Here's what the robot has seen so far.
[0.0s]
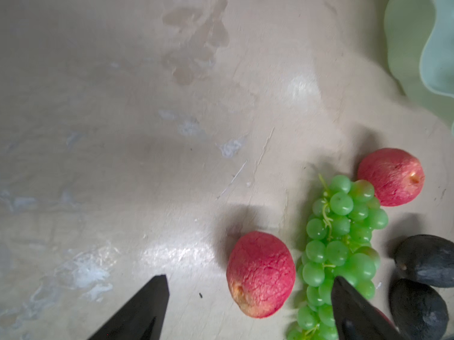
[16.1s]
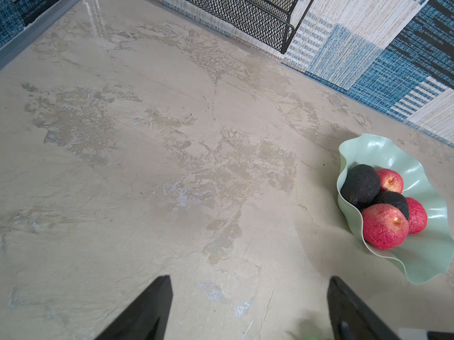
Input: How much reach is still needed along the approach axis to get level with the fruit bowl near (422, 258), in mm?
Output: 168
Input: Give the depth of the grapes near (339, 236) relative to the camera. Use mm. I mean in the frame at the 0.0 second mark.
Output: 181
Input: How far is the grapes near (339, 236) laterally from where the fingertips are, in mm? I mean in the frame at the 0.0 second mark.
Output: 83 to the right
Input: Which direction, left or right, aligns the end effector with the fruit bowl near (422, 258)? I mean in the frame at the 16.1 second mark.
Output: right
